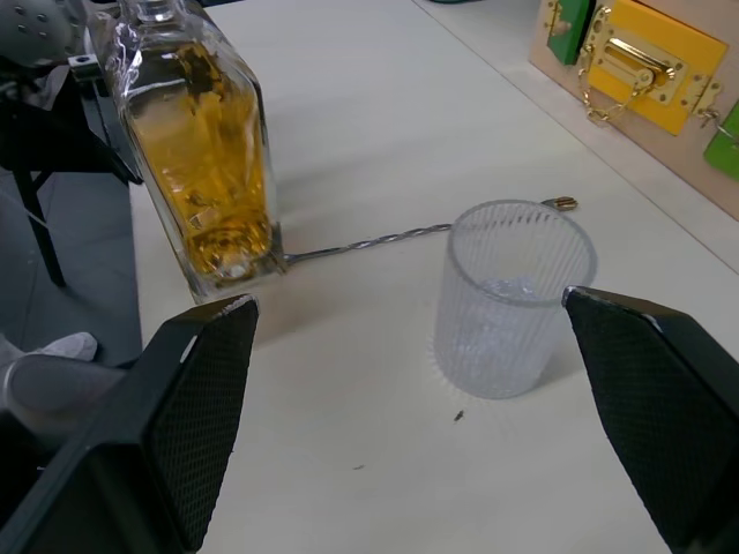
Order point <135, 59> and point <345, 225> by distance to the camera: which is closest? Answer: point <135, 59>
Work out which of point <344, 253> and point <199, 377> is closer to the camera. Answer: point <199, 377>
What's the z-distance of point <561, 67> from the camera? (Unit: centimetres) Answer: 46
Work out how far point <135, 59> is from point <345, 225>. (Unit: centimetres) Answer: 19
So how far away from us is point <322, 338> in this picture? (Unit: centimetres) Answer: 29
